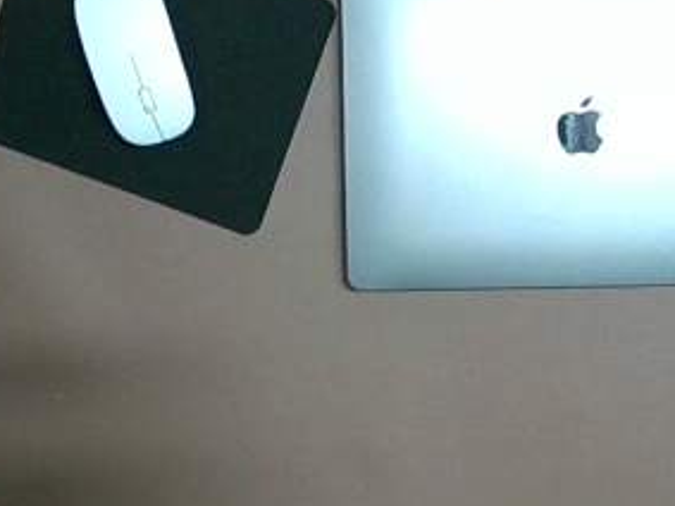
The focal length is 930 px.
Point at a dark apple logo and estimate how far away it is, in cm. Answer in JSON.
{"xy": [580, 125], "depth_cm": 60.1}
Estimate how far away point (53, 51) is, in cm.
60.5
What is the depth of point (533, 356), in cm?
63.4
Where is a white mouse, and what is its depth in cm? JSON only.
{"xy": [134, 60], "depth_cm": 58.4}
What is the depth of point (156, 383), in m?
0.64
